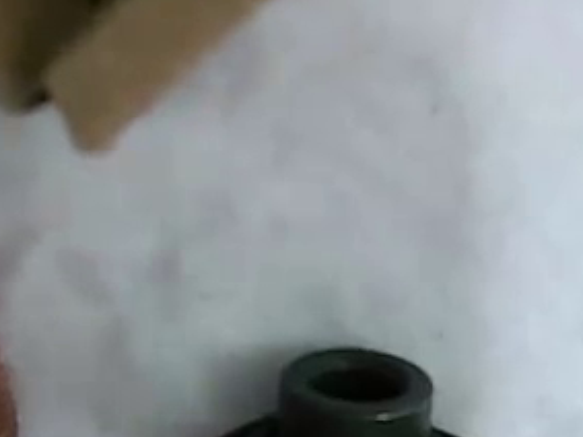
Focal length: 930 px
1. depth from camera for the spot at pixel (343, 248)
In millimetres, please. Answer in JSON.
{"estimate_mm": 113}
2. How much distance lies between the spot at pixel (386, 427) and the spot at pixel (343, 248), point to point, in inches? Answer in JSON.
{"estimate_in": 1}
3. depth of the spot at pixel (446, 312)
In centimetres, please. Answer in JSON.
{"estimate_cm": 11}
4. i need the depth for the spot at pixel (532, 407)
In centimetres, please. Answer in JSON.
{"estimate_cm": 12}
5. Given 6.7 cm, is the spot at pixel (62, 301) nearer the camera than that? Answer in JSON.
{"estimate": false}
